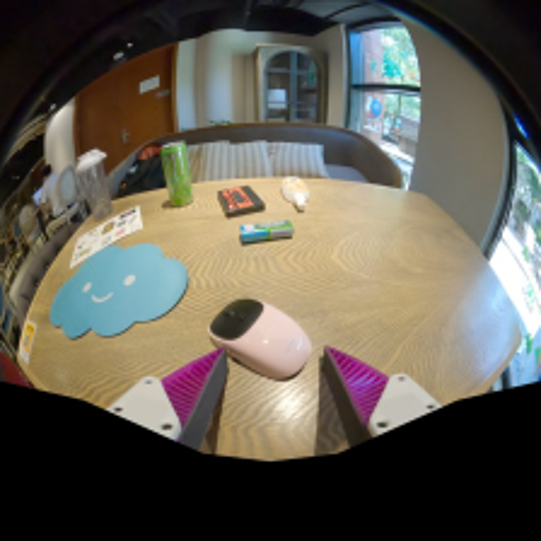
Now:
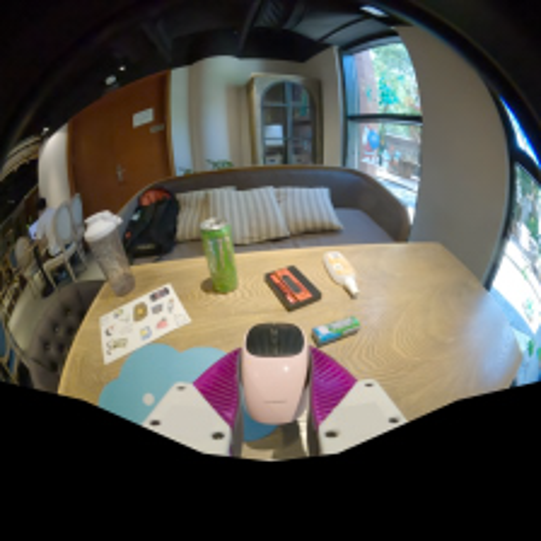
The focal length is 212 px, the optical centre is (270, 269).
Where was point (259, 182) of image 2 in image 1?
[253, 137]
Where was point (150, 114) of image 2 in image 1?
[156, 81]
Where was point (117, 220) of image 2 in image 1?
[103, 155]
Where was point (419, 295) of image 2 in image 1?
[382, 222]
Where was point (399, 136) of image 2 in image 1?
[401, 105]
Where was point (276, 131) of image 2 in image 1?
[279, 95]
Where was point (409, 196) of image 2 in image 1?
[408, 163]
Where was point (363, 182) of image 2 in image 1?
[357, 141]
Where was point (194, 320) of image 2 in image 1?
[145, 226]
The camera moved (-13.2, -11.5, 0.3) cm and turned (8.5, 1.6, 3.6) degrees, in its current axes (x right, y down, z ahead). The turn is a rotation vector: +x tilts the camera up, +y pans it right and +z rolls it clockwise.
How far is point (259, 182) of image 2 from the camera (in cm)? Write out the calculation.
Same point in image 1: (253, 137)
Lens distortion: too large to triangulate
Estimated depth ≈ 138.1 cm
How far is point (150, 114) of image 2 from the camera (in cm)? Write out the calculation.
Same point in image 1: (156, 81)
Lens distortion: too large to triangulate
Estimated depth ≈ 188.2 cm
